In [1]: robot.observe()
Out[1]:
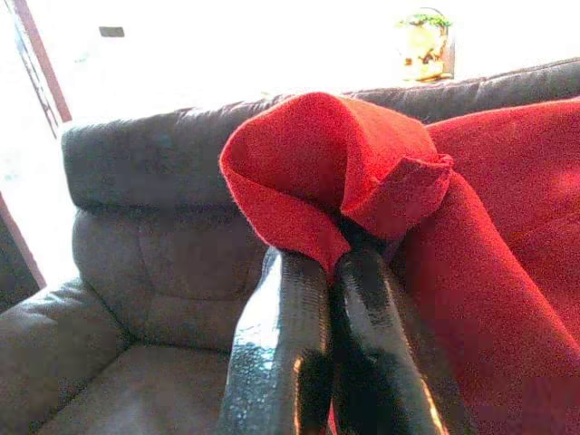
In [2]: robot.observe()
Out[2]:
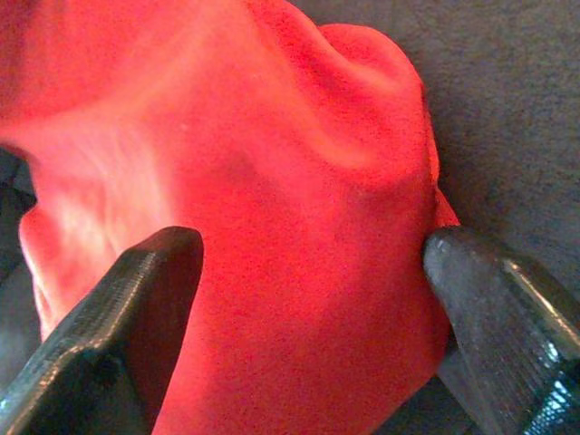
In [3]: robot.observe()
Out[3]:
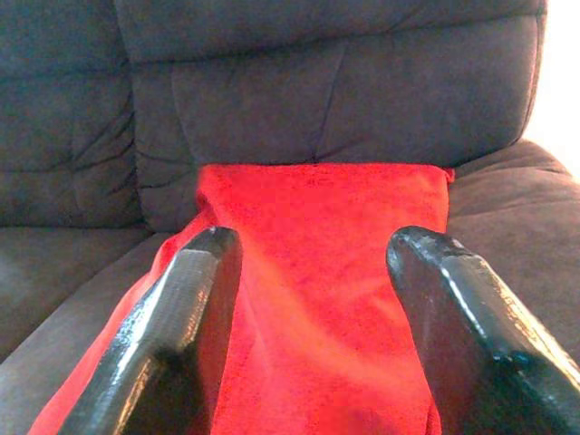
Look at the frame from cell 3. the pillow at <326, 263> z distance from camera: 13.7 inches
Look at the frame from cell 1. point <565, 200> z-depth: 3.8 inches
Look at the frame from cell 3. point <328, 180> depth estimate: 18.6 inches
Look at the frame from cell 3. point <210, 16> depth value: 23.3 inches
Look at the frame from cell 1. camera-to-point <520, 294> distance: 3.0 inches
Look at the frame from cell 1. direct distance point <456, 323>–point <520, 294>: 0.6 inches
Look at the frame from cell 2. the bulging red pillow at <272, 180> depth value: 4.3 inches
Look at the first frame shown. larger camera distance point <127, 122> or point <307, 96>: Point <127, 122>
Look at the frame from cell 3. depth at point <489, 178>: 19.6 inches
